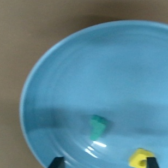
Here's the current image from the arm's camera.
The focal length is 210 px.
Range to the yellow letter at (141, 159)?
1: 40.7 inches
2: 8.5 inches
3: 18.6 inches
2
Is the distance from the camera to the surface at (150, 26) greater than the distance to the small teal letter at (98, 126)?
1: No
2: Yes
1
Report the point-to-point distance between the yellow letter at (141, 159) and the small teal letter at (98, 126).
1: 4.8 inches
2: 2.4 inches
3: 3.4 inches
2
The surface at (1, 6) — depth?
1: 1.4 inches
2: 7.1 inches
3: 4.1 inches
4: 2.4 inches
2
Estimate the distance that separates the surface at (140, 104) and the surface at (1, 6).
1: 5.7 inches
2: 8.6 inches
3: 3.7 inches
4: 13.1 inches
1
